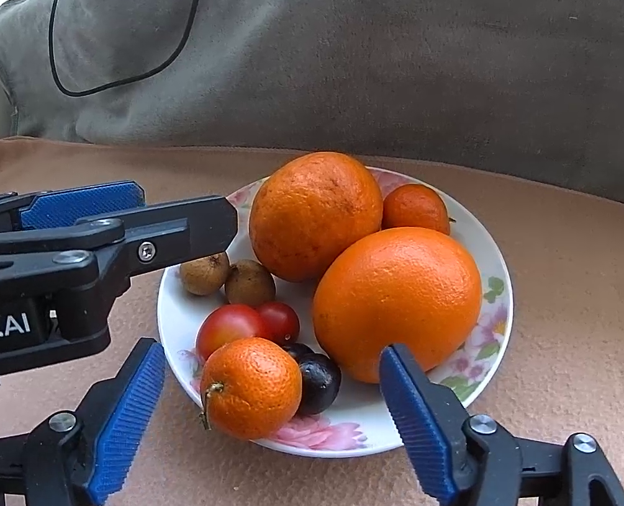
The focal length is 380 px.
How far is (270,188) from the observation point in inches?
6.93

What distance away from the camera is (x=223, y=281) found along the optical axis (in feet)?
0.621

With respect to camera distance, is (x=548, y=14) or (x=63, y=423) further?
(x=548, y=14)

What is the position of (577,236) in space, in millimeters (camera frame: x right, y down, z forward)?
(186, -11, 219)

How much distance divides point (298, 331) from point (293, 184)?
0.232 ft

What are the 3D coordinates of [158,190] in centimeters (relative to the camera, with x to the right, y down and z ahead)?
(-12.6, -5.2, 29.5)

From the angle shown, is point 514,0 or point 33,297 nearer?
point 33,297

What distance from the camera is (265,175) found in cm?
28.6

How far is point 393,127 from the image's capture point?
24.6cm

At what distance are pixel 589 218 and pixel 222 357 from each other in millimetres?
263

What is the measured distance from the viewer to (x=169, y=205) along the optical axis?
10.4cm

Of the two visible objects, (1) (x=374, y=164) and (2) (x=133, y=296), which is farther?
(1) (x=374, y=164)

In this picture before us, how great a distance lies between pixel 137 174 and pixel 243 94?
5.35 inches

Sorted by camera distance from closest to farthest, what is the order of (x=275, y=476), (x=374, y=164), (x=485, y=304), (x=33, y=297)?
(x=33, y=297), (x=275, y=476), (x=485, y=304), (x=374, y=164)

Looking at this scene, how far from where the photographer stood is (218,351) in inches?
5.09

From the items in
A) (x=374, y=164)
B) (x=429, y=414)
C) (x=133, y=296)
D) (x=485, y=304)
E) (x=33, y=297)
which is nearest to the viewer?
(x=33, y=297)

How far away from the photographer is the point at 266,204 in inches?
6.88

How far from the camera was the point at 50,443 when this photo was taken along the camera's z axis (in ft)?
0.191

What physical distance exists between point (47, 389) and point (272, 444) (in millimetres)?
150

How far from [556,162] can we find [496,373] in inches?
6.32

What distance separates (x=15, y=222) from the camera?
12.1 cm

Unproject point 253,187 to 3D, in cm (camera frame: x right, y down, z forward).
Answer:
(-3.7, -4.2, 23.9)
